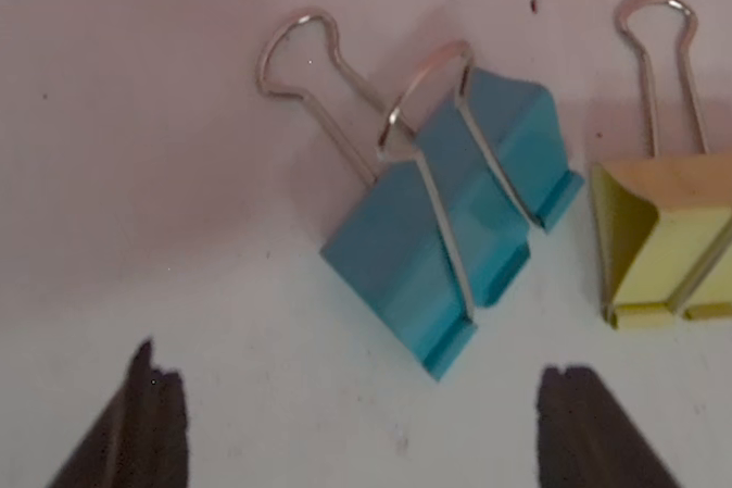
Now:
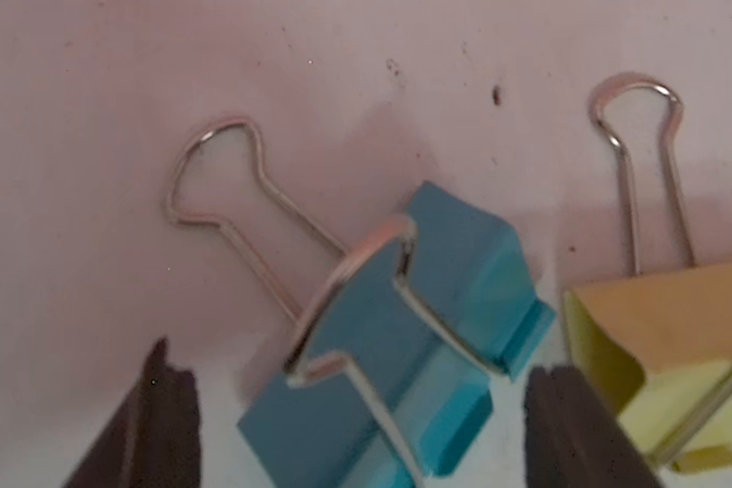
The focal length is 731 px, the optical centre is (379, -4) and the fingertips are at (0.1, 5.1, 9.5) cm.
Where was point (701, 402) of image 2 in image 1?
[707, 250]
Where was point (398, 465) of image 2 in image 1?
[453, 287]
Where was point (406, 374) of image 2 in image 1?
[463, 179]
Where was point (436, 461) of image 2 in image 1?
[483, 294]
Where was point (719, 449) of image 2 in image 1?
[725, 304]
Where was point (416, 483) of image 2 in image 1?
[467, 308]
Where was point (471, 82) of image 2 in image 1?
out of view
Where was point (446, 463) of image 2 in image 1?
[491, 296]
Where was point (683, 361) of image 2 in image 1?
[692, 205]
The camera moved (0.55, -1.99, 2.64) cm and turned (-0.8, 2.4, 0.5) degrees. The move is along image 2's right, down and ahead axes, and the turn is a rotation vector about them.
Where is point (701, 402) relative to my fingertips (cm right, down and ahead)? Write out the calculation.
Match in image 1: (707, 250)
Lens distortion: small
With the camera's turn undone = (707, 250) rotated by (0.8, -2.4, -0.5) degrees = (672, 232)
Shift in y = 232 - 402 = -170 px
Pixels from centre = 232 - (-4) = 236 px
Depth = (focal length × move down - pixels from centre × move ahead) / shift = (731 × (-1.99) - 236 × 2.64) / (-170) = (-1454.69 - 623.04) / (-170) = -2077.73 / (-170) = 12.2 cm
Right of the camera ≈ 5.4 cm
Down from the camera ≈ 6.3 cm
From the fingertips = (right, down, depth) - fingertips = (5.4, 6.3, 12.2) - (0.1, 5.1, 9.5) = (5.3, 1.2, 2.7) cm
Between the fingers? no
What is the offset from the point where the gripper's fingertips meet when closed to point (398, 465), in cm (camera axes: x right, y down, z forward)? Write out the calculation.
Match in image 1: (453, 287)
Lens distortion: small
With the camera's turn undone = (453, 287) rotated by (0.8, -2.4, -0.5) degrees = (424, 274)
Shift in y = 274 - 465 = -191 px
Pixels from centre = 274 - (-4) = 278 px
Depth = (focal length × move down - pixels from centre × move ahead) / shift = (731 × (-1.99) - 278 × 2.64) / (-191) = (-1454.69 - 733.92) / (-191) = -2188.61 / (-191) = 11.5 cm
Right of the camera ≈ 0.3 cm
Down from the camera ≈ 6.9 cm
From the fingertips = (right, down, depth) - fingertips = (0.3, 6.9, 11.5) - (0.1, 5.1, 9.5) = (0.2, 1.8, 2.0) cm
Between the fingers? no
